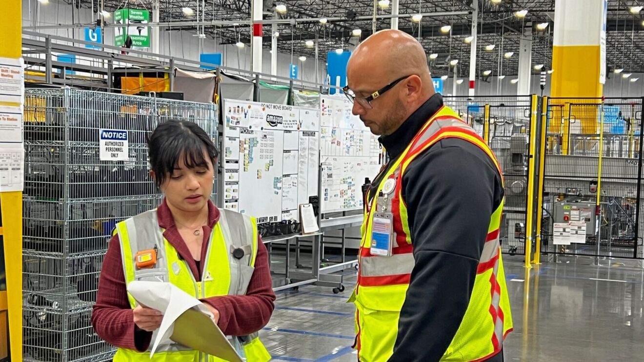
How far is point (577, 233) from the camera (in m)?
9.52
